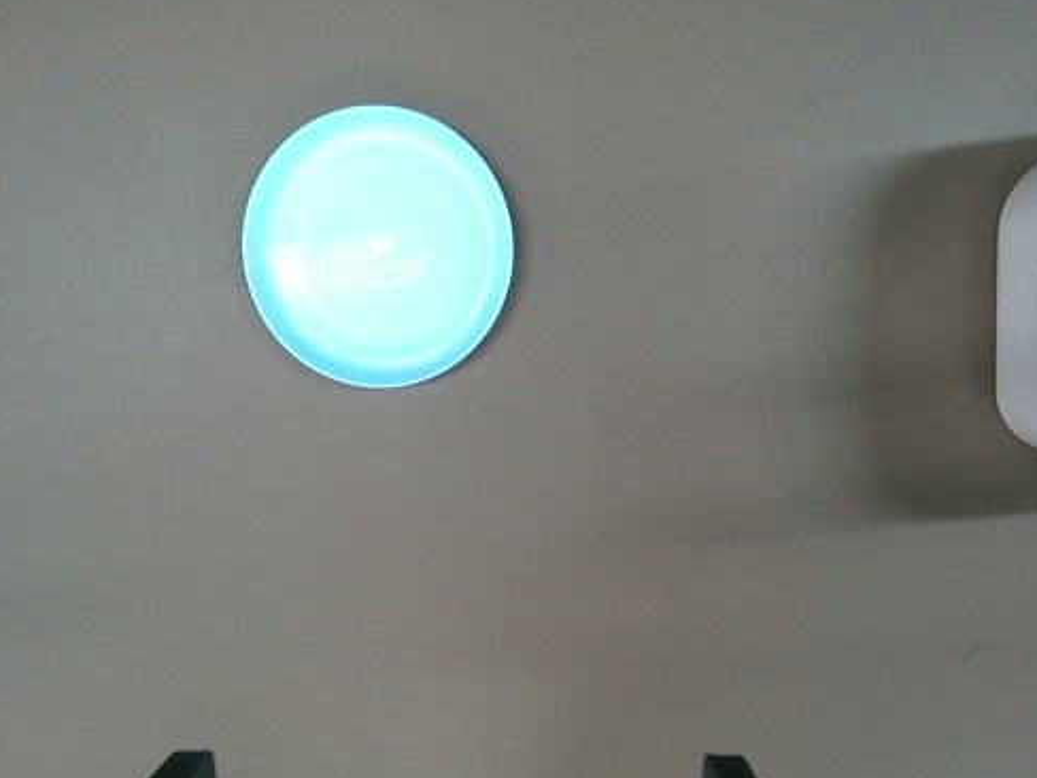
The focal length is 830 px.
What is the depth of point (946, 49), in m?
0.54
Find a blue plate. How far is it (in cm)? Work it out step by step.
Location: (379, 230)
Opposite edges: (378, 107), (378, 385)
Size in pixels = 385 - 107 = 278 px
Real size ~ 18.4 cm
Depth = focal length * real size / size in pixels = 830 * 18.4 / 278 = 54.9 cm
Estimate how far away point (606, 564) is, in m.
0.62
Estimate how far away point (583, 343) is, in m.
0.58
